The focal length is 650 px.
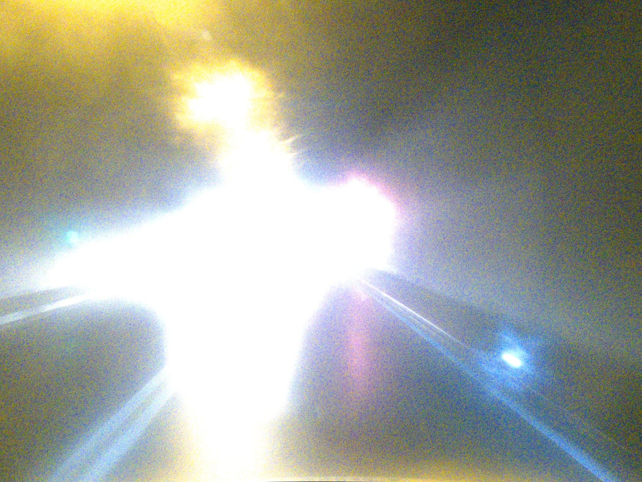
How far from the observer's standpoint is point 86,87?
48.4 ft

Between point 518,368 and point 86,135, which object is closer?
point 518,368

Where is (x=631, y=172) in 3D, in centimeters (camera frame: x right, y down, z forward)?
(365, -77, 764)

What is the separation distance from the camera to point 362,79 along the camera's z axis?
50.5ft

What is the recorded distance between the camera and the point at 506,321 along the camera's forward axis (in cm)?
1066

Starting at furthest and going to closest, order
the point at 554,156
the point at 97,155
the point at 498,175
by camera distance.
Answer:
the point at 97,155 → the point at 498,175 → the point at 554,156

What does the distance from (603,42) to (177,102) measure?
1314cm

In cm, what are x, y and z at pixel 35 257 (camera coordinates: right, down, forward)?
(-705, 39, 1593)

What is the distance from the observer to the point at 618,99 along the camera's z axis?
7704 mm

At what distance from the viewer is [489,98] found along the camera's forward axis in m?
12.1

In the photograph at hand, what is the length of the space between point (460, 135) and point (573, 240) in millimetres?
5958

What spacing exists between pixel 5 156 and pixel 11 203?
1.23m

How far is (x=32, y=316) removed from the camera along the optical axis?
12085mm

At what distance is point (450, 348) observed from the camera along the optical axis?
9161 millimetres

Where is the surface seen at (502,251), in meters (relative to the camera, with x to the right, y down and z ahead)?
(3.40, 0.18, 12.14)

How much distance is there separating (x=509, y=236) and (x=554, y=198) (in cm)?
202

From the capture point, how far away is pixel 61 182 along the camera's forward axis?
17.9m

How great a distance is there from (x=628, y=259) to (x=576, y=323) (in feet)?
4.95

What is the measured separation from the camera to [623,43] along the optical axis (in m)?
7.37

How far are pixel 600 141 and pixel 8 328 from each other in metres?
9.52

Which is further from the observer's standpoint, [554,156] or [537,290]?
[537,290]

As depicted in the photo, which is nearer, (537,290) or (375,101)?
(537,290)

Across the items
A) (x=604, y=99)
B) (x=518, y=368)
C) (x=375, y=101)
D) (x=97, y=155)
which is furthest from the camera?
(x=97, y=155)
